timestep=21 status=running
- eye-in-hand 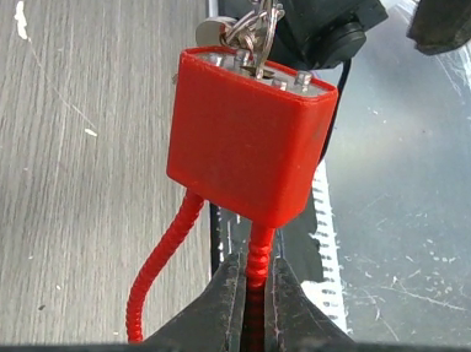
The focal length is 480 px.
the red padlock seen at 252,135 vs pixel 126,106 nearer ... red padlock seen at 252,135
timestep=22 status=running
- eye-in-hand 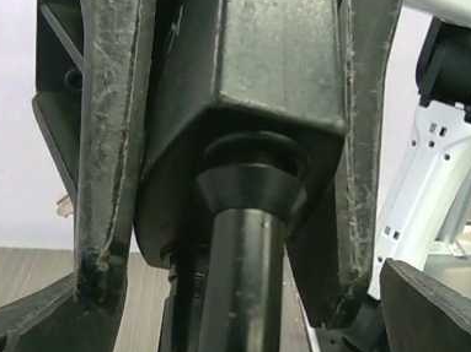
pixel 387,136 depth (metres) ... 0.759
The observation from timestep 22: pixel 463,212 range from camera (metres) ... 0.801
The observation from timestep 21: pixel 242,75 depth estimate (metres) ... 0.098
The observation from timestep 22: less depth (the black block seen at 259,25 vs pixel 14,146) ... black block seen at 259,25
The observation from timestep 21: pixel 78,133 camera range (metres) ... 0.336
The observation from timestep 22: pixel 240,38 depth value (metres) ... 0.064
